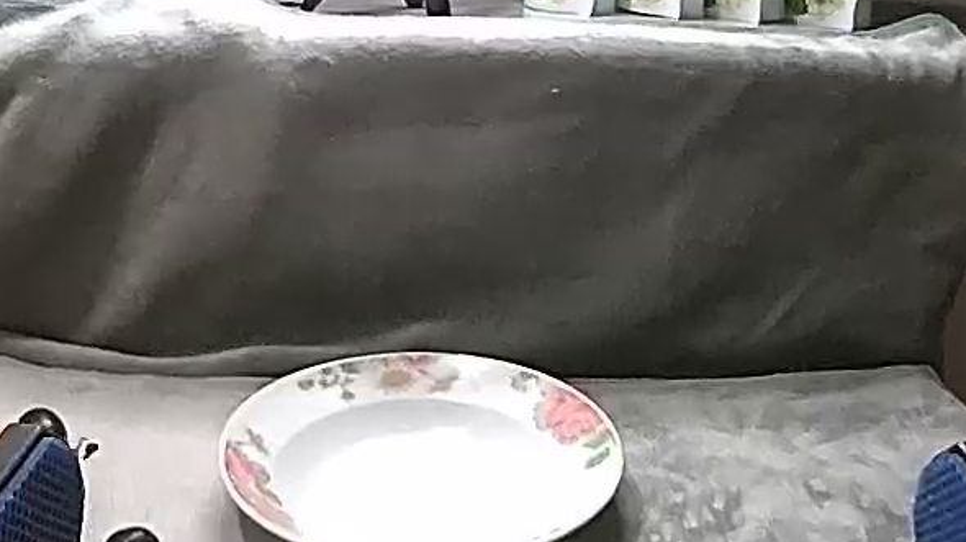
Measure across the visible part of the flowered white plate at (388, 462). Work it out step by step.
Actual span ≈ 17.8 cm
Edges: (221, 460), (621, 460)
Span in pixels = 621 − 221 = 400 px
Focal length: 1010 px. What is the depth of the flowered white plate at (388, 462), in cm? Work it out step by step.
Distance = focal length × actual span / span in pixels = 1010 × 17.8 / 400 = 44.9 cm
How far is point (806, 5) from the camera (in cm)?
71.9
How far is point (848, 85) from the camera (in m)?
0.539
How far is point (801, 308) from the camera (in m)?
0.567
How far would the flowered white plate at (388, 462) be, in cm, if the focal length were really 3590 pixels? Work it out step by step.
Distance = focal length × actual span / span in pixels = 3590 × 17.8 / 400 = 159.8 cm
